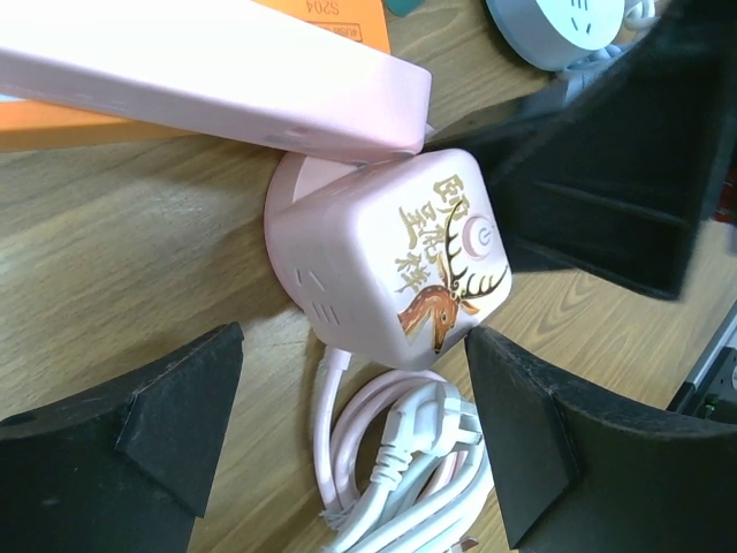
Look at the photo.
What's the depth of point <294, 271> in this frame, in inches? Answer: 6.5 in
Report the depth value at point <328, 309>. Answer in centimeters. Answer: 15.8 cm
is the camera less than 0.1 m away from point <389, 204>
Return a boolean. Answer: false
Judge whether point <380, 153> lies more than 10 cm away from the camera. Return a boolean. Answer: true
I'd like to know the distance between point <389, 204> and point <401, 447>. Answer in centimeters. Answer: 10.3 cm
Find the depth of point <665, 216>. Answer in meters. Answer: 0.118 m
